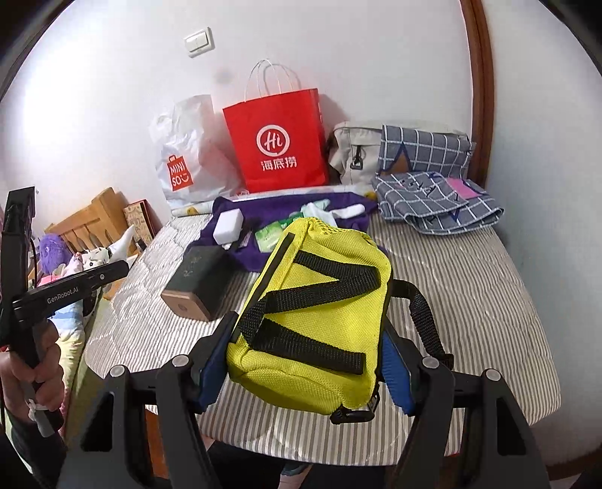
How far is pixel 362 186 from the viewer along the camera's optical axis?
518 mm

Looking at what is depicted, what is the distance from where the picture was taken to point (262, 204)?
21.64 inches

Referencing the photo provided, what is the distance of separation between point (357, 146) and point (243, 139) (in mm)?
288

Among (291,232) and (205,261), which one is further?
(205,261)

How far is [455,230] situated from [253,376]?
0.446 m

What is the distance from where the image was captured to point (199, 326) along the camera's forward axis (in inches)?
13.30

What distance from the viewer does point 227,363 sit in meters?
0.088

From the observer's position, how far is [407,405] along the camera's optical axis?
0.200ft

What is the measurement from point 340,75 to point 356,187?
1.080ft

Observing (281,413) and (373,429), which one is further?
(281,413)

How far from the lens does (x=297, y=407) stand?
90mm

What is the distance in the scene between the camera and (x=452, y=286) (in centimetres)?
32.2

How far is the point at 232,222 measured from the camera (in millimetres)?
470

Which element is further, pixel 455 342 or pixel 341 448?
pixel 455 342

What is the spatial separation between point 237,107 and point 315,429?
0.646 metres

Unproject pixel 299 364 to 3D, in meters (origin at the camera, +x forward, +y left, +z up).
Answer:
(0.089, 0.003, -0.045)

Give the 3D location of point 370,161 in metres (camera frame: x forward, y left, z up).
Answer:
(0.516, -0.156, 0.228)
